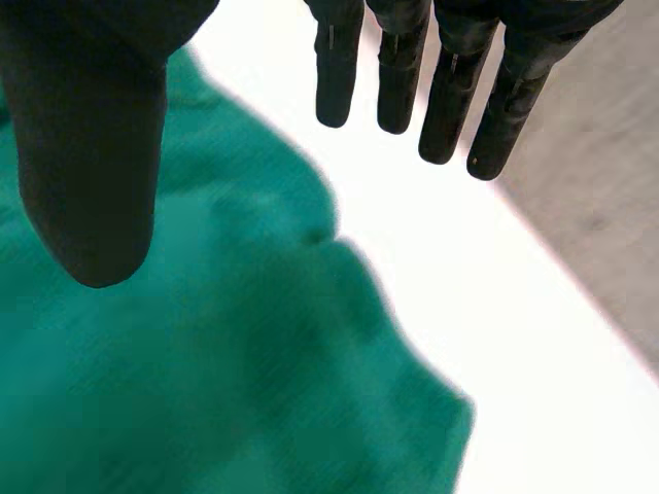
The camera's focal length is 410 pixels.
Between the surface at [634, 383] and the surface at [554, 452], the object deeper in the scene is the surface at [634, 383].
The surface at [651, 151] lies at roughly 52.5 cm from the camera.
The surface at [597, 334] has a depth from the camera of 54.4 cm.
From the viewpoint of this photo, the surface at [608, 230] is 57.0 cm away.
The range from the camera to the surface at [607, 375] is 50.0 cm.
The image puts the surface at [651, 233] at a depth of 53.8 cm.
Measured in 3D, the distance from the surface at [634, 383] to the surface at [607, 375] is 5.2 cm.
